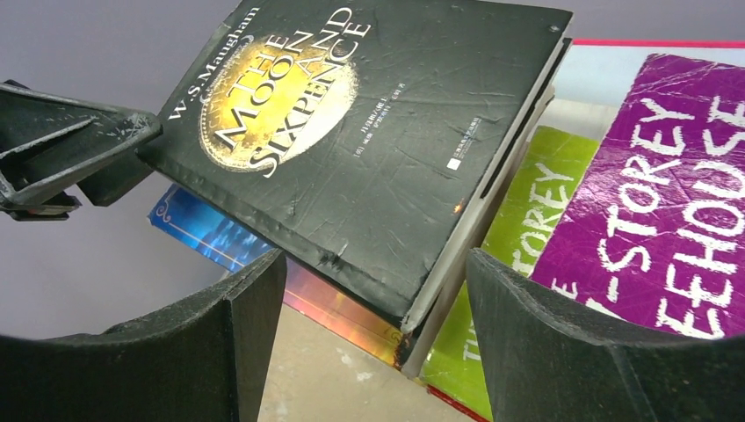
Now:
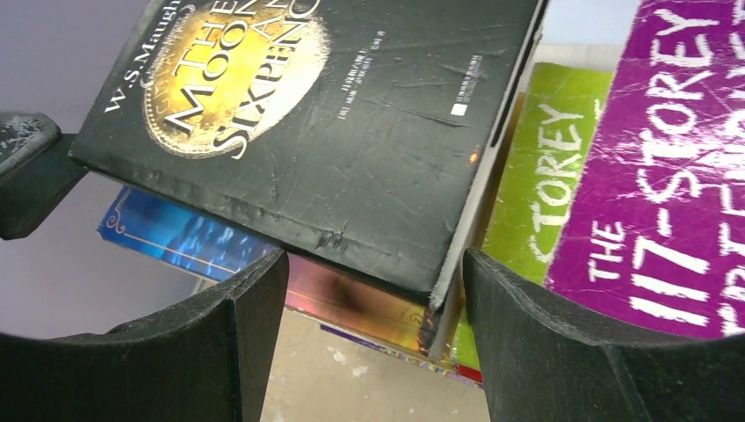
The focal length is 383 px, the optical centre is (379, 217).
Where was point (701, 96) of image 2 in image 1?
[668, 182]
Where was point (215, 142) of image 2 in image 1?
[252, 160]
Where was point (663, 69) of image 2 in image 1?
[640, 153]
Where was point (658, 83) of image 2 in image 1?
[633, 164]
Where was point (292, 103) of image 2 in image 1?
[319, 136]
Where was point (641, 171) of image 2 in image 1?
[603, 241]
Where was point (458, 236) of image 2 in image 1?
[434, 274]
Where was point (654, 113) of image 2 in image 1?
[624, 191]
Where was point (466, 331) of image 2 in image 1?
[434, 354]
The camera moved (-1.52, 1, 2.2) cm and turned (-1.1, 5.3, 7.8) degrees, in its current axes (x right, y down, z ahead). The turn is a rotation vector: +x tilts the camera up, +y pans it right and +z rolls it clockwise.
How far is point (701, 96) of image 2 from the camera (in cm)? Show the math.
Match in image 1: (668, 182)
Lens distortion: small
With the camera's turn undone = (668, 182) rotated by (1.1, -5.3, -7.8) degrees = (609, 143)
Disparity in x = 609 - 701 = -92 px
Pixels from centre = 609 - 379 = 230 px
Depth = (focal length * move right - pixels from centre * move ahead) / disparity = (383 * (-1.52) - 230 * 2.2) / (-92) = (-582.16 - 506) / (-92) = -1088.16 / (-92) = 11.8 cm
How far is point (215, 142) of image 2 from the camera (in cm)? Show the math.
Match in image 1: (252, 160)
Lens distortion: small
With the camera's turn undone = (252, 160) rotated by (1.1, -5.3, -7.8) degrees = (204, 171)
Disparity in y = 171 - 142 = 29 px
Pixels from centre = 171 - 217 = -46 px
Depth = (focal length * move down - pixels from centre * move ahead) / disparity = (383 * 1 - (-46) * 2.2) / 29 = (383 - (-101.2)) / 29 = 484.2 / 29 = 16.7 cm
